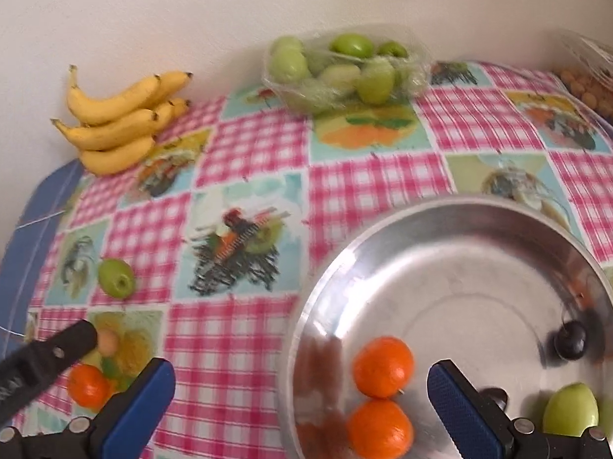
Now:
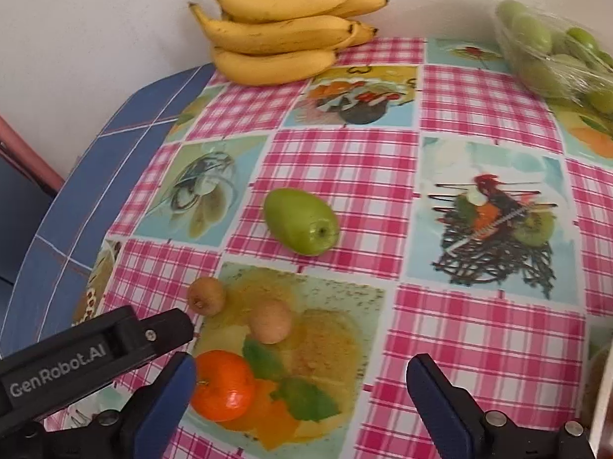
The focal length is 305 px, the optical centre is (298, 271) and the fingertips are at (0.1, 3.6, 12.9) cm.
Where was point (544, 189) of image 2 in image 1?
[279, 204]
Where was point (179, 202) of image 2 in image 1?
[66, 277]
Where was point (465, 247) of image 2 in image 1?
[210, 270]
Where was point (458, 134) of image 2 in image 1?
[218, 183]
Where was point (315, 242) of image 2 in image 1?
[120, 290]
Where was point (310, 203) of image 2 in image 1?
[114, 267]
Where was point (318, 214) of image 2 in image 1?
[117, 272]
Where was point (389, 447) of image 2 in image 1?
[173, 409]
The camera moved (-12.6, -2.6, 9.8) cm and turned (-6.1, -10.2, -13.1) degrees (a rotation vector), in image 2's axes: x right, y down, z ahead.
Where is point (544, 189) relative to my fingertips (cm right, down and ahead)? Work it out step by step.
Match in image 1: (279, 204)
Lens distortion: too large to triangulate
Depth by eye ≈ 15.6 cm
Right of the camera ≈ 17.2 cm
Down from the camera ≈ -5.7 cm
From the fingertips = (right, down, depth) - fingertips = (17.2, -5.7, 15.6) - (0.1, 3.6, 12.9) = (17.1, -9.3, 2.7) cm
Between the fingers? no
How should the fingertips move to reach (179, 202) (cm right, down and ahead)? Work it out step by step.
Match in image 1: (66, 277)
Lens distortion: too large to triangulate
Depth by eye ≈ 26.4 cm
Right of the camera ≈ -11.1 cm
Down from the camera ≈ -6.5 cm
From the fingertips = (right, down, depth) - fingertips = (-11.1, -6.5, 26.4) - (0.1, 3.6, 12.9) = (-11.2, -10.1, 13.5) cm
Between the fingers? no
